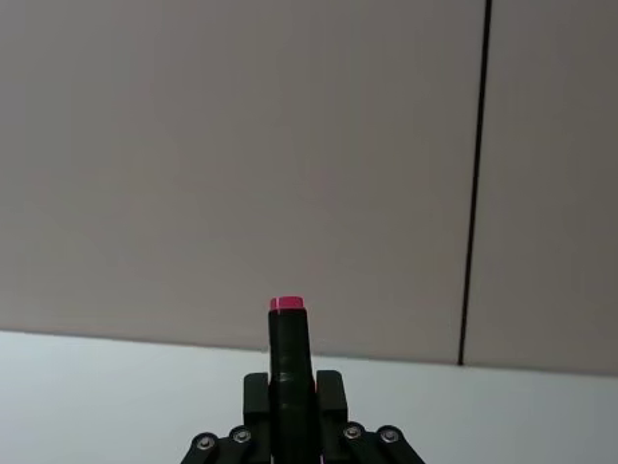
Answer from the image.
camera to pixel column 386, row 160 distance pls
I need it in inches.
15.0in from the camera.
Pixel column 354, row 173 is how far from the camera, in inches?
Looks like 15.4in.
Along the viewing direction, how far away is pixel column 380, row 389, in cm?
Somewhere near 44.4cm.
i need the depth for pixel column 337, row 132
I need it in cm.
Pixel column 337, row 132 sits about 37.8cm away.
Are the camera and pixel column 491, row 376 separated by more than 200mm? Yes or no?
yes
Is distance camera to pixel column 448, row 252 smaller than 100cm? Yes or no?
yes
